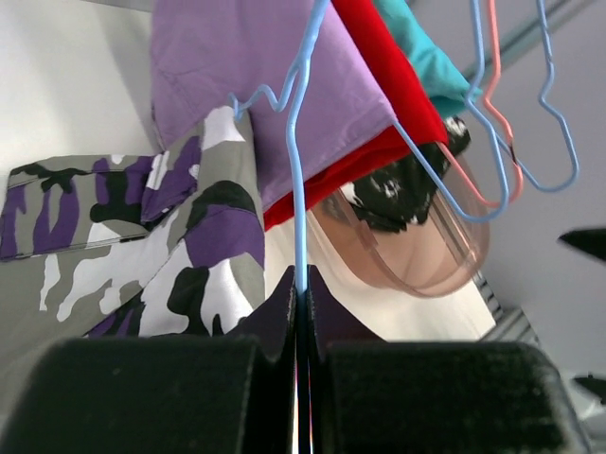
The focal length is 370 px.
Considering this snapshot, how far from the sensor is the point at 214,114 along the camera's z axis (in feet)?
1.09

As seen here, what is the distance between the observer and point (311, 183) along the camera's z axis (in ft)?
1.21

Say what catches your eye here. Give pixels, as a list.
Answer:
- blue hanger (299, 180)

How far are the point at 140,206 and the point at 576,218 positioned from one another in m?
0.74

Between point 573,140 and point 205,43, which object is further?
point 573,140

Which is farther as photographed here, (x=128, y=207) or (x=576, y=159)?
(x=576, y=159)

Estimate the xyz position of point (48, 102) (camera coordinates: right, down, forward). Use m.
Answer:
(-0.304, -0.150, 0.432)

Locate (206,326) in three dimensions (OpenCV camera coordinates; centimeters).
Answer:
(-5.7, 5.6, 21.1)

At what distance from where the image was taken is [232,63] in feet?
1.09

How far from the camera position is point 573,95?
64.5 centimetres

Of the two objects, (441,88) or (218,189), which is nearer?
(218,189)

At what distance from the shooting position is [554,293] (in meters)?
0.75

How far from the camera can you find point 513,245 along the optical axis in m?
0.78

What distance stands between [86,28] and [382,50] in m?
0.44

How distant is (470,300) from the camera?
0.73 meters

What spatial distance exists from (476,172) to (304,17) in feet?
2.13

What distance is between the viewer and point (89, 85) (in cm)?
47.0

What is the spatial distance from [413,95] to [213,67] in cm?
19.1
